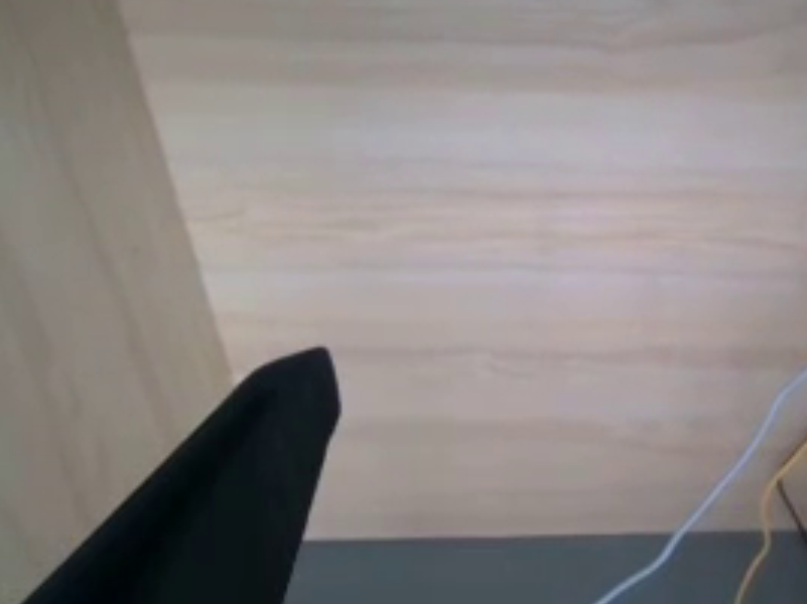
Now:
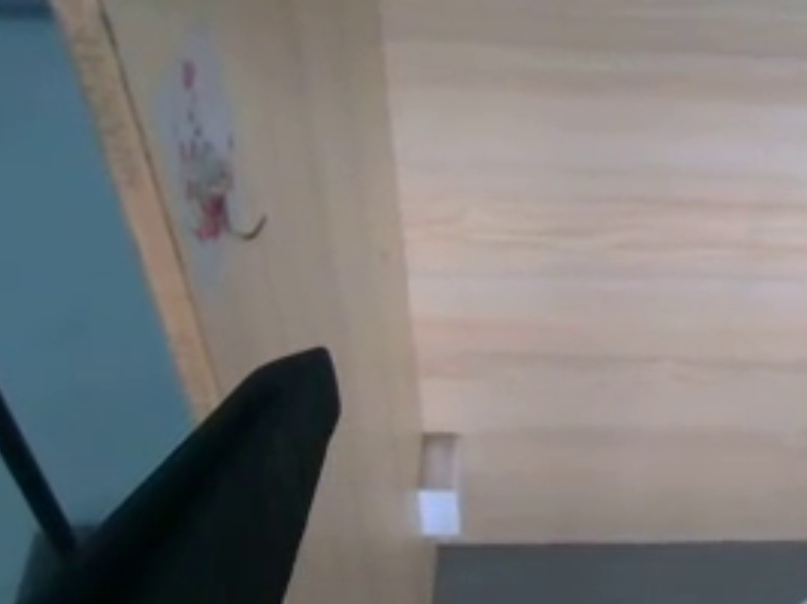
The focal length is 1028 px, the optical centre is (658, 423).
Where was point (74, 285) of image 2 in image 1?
out of view
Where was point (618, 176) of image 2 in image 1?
[389, 166]
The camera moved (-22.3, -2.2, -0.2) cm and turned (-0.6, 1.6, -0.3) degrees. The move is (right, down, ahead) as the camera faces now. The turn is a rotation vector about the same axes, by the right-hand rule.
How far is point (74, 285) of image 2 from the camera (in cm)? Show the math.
Match in image 1: out of view, so can't triangulate
Depth ≈ 142.4 cm
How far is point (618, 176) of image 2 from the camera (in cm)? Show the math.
Match in image 1: (389, 166)
Lens distortion: small
Corrected for the turn = (389, 166) rotated by (0.6, -1.6, 0.3) degrees = (359, 151)
Shift in x = 359 - 618 = -259 px
Pixels from centre = 359 - 658 = -299 px
Depth = (focal length × move right - pixels from centre × move ahead) / shift = (1028 × (-22.3) - (-299) × (-0.2)) / (-259) = (-22924.4 - 59.8) / (-259) = -22984.2 / (-259) = 88.7 cm
